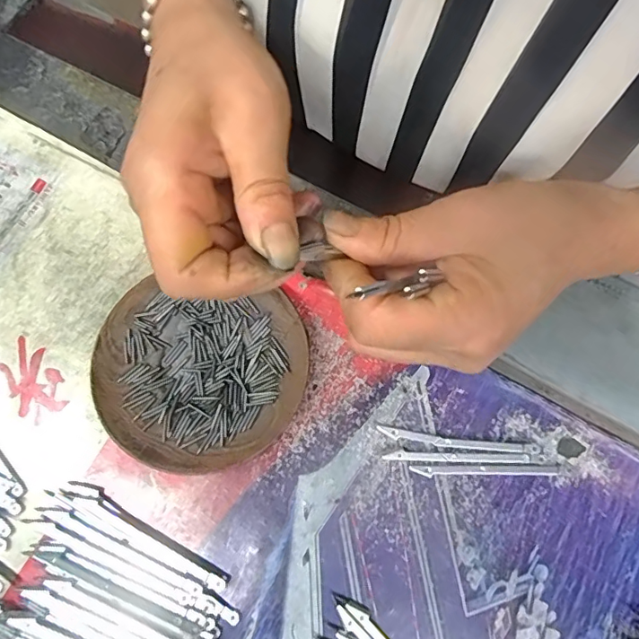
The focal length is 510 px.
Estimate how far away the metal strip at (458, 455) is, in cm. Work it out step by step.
Opposite edges: (382, 455), (534, 458)
True size ≈ 8.5 cm
Apparent size = √((534 − 382)² + (458 − 455)²) = 152 px
Distance = focal length × true size ÷ apparent size = 510 × 8.5 ÷ 152 = 28.5 cm
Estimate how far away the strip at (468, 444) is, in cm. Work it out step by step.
Opposite edges: (377, 430), (539, 450)
True size ≈ 9.2 cm
Apparent size = √((539 − 377)² + (450 − 430)²) = 163 px
Distance = focal length × true size ÷ apparent size = 510 × 9.2 ÷ 163 = 28.8 cm
